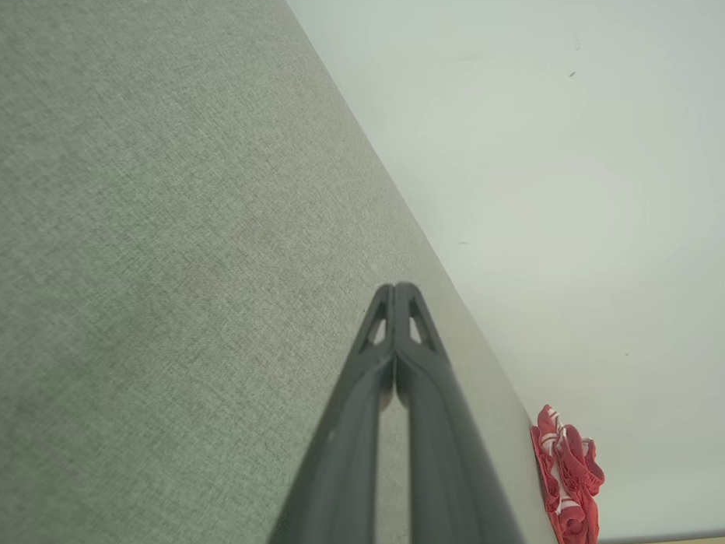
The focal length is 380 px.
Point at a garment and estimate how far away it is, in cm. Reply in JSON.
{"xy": [569, 474], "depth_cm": 59.8}
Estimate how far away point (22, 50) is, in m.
0.150
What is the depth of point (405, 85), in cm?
56.5
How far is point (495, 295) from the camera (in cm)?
75.3
